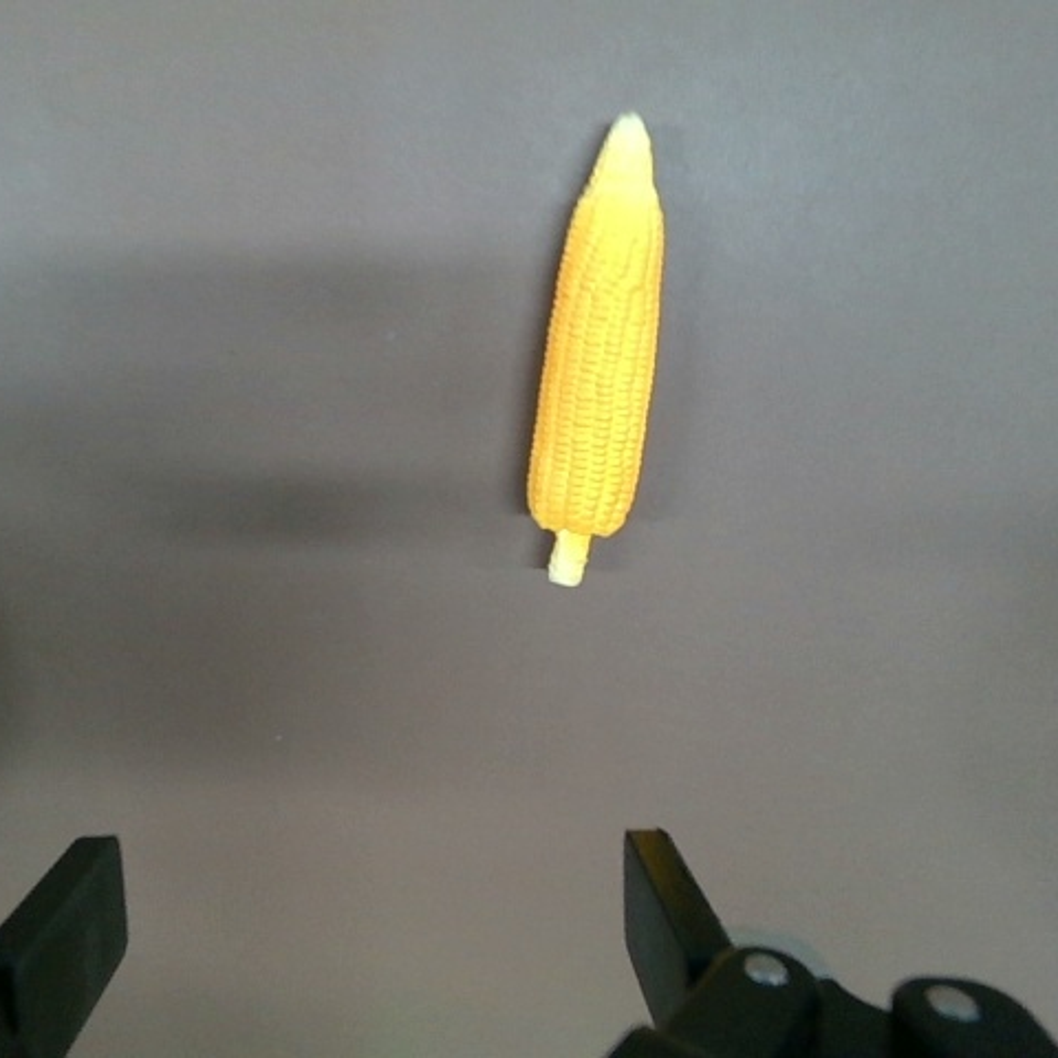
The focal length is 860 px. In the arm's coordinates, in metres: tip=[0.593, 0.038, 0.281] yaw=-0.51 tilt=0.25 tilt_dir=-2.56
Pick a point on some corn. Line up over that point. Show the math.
Corn: pixel (602, 364)
Going straight down, the gripper lands at: (471, 464)
Error right in the image ≈ 0.059 m
Error up in the image ≈ 0.056 m
Image right, in the arm's axes = (cos(yaw), sin(yaw)) = (cos(-0.51), sin(-0.51)) = (0.873, -0.488)
Image up, in the arm's axes = (-sin(yaw), cos(yaw)) = (0.488, 0.873)
Move = error right * image right + error up * image up = 0.059 * (0.873, -0.488) + 0.056 * (0.488, 0.873) = (0.079, 0.020) m
New position = tip + move = (0.593, 0.038) + (0.079, 0.020) = (0.672, 0.058) m
Distance to move = sqrt(0.079^2 + 0.020^2) = 0.081 m
Lined up before the move (within 0.02 m)? 0.081 >= 0.02, so no
